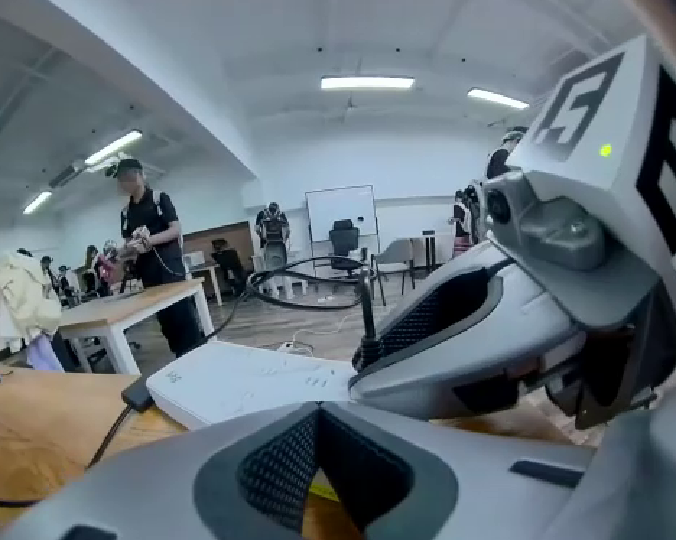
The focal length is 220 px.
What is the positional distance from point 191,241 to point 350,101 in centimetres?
376.6

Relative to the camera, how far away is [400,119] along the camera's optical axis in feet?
12.212

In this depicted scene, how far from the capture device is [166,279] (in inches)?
52.11

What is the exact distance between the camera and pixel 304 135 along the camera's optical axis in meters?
3.600

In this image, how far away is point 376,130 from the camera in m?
3.724

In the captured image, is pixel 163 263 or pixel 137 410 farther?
pixel 163 263

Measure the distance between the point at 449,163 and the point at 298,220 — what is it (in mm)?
3158

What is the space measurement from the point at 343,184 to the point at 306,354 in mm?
3143

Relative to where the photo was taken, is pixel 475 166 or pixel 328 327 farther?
pixel 475 166

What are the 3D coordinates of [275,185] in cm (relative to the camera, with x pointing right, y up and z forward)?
(-109.2, 151.9, 369.2)

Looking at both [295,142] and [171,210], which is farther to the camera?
[295,142]

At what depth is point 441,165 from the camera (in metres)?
3.926

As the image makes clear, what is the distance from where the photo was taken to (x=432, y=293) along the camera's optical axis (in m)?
0.119

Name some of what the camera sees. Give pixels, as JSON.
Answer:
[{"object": "strip", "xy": [254, 380]}]

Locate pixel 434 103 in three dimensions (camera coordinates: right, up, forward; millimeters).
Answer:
(1757, 3059, 3372)

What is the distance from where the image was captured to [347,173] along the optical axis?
381.0 cm

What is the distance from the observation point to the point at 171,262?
1342mm

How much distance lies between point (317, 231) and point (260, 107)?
2.323 meters
